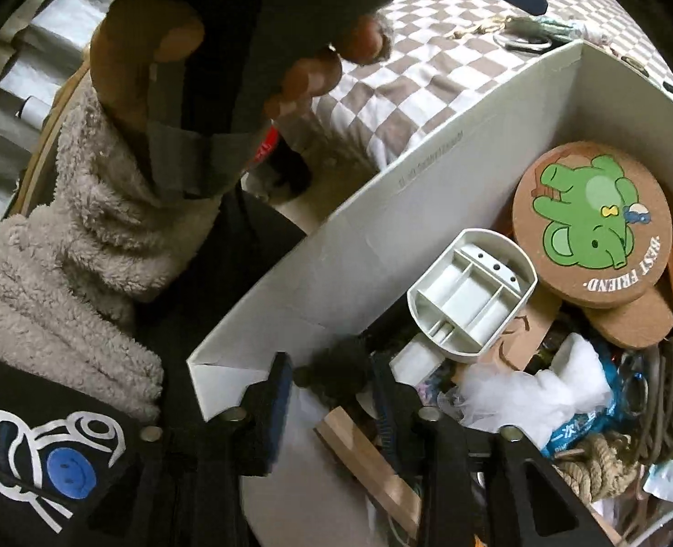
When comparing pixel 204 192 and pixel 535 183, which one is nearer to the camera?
pixel 204 192

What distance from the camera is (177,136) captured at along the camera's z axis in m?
0.07

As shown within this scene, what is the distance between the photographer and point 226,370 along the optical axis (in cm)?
11.7

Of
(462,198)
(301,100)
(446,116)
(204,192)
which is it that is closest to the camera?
(301,100)

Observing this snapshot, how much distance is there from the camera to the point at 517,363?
0.371 ft

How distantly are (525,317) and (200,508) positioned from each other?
0.496 feet

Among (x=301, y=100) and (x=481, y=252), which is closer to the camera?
(x=301, y=100)

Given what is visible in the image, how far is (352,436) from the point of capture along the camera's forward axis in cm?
11.7

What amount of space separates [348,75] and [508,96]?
288 millimetres

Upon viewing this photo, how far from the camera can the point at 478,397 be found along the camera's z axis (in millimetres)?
97

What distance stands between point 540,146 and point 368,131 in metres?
0.18

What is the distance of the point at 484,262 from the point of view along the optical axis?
127mm

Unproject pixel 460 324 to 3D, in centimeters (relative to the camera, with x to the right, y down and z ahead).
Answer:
(5.7, 2.3, 11.9)

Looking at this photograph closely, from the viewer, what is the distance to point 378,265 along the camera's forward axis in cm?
12.4

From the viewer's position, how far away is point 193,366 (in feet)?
0.34

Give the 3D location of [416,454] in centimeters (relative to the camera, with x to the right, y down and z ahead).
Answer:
(2.2, 4.7, 6.1)

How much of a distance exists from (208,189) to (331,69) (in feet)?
0.20

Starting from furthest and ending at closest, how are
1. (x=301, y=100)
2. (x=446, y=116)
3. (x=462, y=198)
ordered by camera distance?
(x=446, y=116), (x=462, y=198), (x=301, y=100)

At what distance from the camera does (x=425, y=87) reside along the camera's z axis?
9.07 inches

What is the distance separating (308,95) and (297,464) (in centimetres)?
14.8

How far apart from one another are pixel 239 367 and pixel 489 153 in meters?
0.15

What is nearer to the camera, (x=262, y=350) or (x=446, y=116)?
(x=262, y=350)

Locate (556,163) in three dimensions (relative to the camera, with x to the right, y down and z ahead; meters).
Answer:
(0.125, -0.065, 0.115)
